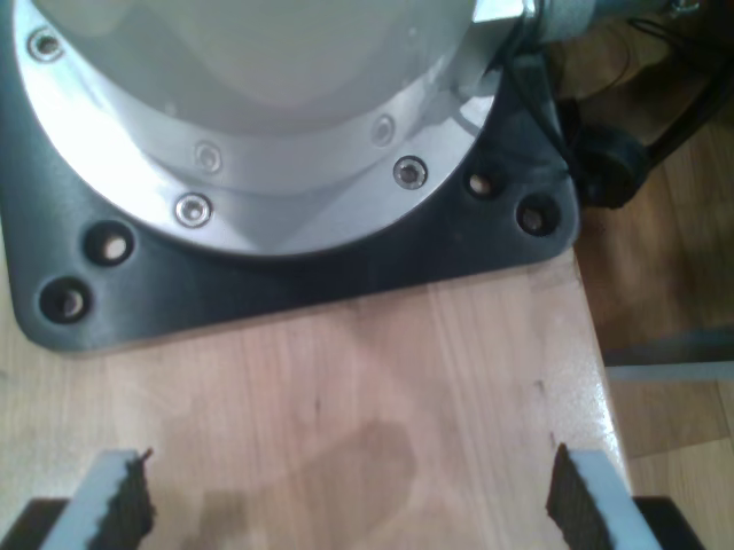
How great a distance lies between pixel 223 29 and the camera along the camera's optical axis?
0.347 ft

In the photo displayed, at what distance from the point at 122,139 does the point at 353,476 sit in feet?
0.327

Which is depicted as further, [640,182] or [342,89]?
[640,182]

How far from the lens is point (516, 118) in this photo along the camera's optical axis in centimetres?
19.0

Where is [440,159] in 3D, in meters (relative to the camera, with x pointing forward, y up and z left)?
(0.175, 0.030, -0.018)

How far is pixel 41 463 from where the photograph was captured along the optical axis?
6.69 inches

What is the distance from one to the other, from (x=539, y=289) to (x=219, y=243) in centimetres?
8.6

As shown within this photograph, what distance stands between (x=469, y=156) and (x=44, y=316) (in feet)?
0.377

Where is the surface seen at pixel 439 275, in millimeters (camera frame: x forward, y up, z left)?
(183, 1, -19)

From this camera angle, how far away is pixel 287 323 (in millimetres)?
181

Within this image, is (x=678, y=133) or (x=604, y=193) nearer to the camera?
(x=604, y=193)

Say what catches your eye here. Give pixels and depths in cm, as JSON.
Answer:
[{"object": "wooden tabletop", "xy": [345, 391], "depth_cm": 18.0}]

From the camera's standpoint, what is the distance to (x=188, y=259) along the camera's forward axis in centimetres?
17.7

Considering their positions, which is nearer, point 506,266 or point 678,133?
point 506,266

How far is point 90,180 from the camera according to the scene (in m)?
0.165

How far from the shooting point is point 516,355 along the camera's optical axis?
186mm

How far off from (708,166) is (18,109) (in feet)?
3.258

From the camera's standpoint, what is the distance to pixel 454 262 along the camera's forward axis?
184mm
